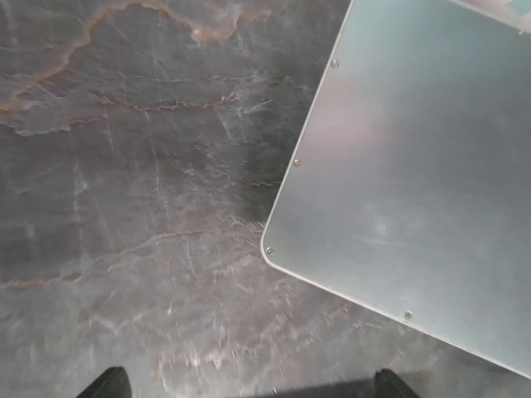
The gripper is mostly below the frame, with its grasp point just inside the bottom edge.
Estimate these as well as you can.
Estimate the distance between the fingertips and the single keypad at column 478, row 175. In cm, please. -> 15.3 centimetres.
